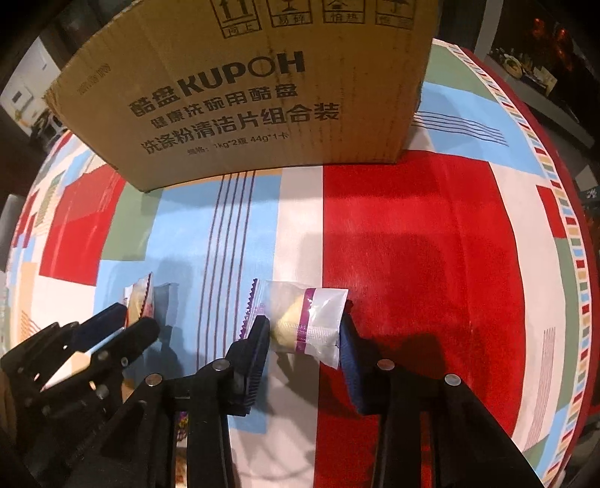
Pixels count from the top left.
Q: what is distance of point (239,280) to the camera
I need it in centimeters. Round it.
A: 14
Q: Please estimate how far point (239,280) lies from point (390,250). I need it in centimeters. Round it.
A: 10
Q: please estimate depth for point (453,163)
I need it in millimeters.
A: 151
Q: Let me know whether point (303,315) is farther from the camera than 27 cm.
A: no
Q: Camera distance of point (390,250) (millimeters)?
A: 137
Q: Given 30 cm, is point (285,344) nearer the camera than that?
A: yes
